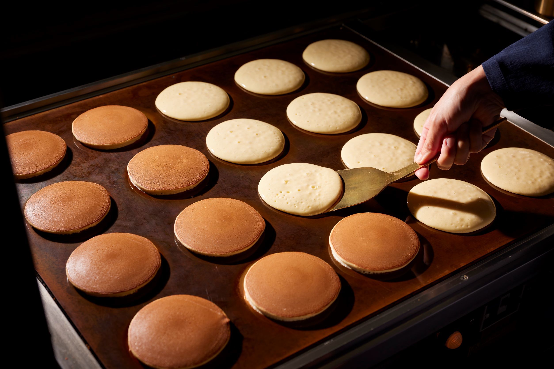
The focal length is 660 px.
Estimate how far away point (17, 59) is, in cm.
85.8
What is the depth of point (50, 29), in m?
0.867
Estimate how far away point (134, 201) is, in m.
0.714
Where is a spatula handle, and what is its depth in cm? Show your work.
Pixel: (417, 166)
Opposite edges: (390, 181), (506, 119)
Apparent span = sqrt((506 - 390)^2 + (181 - 119)^2) = 132 px
True span ≈ 14.1 cm
Depth = focal length * true span / apparent span = 660 * 14.1 / 132 = 70.5 cm
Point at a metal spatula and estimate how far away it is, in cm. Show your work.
Pixel: (377, 179)
Opposite edges: (327, 211), (505, 119)
Apparent span = sqrt((505 - 327)^2 + (211 - 119)^2) = 200 px
True span ≈ 21.9 cm
Depth = focal length * true span / apparent span = 660 * 21.9 / 200 = 72.3 cm
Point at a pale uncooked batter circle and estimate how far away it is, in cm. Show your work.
Pixel: (451, 206)
Opposite edges: (408, 198), (496, 213)
Apparent span = sqrt((496 - 408)^2 + (213 - 198)^2) = 89 px
True span ≈ 9.6 cm
Depth = focal length * true span / apparent span = 660 * 9.6 / 89 = 71.2 cm
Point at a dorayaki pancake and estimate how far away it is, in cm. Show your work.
Pixel: (113, 265)
Opposite edges: (65, 273), (160, 257)
Apparent span = sqrt((160 - 65)^2 + (273 - 257)^2) = 96 px
True span ≈ 9.2 cm
Depth = focal length * true span / apparent span = 660 * 9.2 / 96 = 63.2 cm
